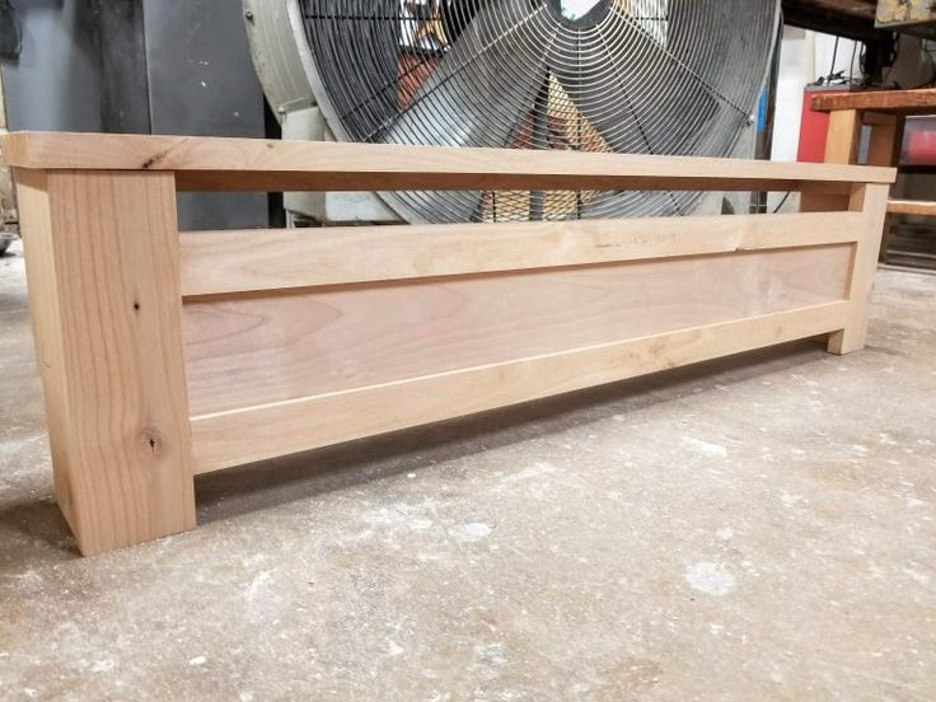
Prompt: I want to know how far the center panel board at column 480, row 321 is from the bottom rail at column 482, row 388. A rough figure will do.
Response: Somewhere around 0.1 m.

Prompt: Can you tell how far the wooden plank at column 477, row 248 is from the camera? A rough figure will do.
Response: Somewhere near 1.6 m.

Prompt: Is distance camera to the center panel board smaller than 3 m? Write 1 for yes and 0 for no.
Response: 1

Prompt: Which is at less depth: the spot at pixel column 361, row 123 or the bottom rail at column 482, row 388?
Response: The bottom rail at column 482, row 388, I think.

Prompt: How much distance lies between the spot at pixel column 683, row 318 and the wooden plank at column 477, row 248, point to point? A rough figure will do.
Response: It comes to 0.5 m.

